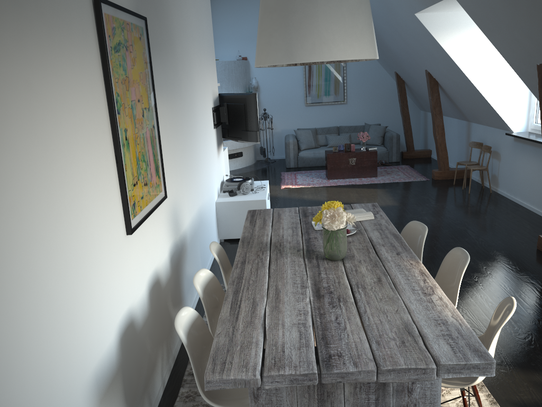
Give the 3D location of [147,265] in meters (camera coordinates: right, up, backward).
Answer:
(-0.75, -0.37, -2.85)

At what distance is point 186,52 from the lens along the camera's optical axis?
14.2ft

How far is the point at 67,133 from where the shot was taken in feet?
6.19

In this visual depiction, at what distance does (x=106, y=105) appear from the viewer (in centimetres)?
232

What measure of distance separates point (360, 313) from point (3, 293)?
4.93ft

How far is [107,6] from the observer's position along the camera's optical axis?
7.58ft

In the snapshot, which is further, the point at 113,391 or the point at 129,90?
the point at 129,90

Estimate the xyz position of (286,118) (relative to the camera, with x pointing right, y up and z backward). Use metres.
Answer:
(0.37, 1.99, -11.09)

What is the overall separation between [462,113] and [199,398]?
22.6 ft

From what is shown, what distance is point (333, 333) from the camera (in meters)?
2.08

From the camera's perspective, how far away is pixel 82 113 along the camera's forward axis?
6.70 ft

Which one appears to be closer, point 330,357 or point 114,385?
point 330,357

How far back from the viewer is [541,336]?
3.34 m

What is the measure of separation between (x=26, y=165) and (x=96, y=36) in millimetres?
941

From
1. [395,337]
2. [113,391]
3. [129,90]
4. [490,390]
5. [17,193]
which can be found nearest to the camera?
[17,193]

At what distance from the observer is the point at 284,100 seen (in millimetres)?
10979

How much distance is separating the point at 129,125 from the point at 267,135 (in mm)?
8743

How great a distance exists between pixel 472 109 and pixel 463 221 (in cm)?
236

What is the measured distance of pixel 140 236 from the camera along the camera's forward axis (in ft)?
8.98

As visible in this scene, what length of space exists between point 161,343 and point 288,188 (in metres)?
5.46

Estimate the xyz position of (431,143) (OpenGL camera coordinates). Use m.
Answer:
(3.52, 1.31, -10.27)

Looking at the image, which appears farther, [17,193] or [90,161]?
[90,161]

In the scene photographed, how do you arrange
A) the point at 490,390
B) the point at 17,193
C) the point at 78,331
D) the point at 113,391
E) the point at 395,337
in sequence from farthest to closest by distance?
the point at 490,390, the point at 113,391, the point at 395,337, the point at 78,331, the point at 17,193
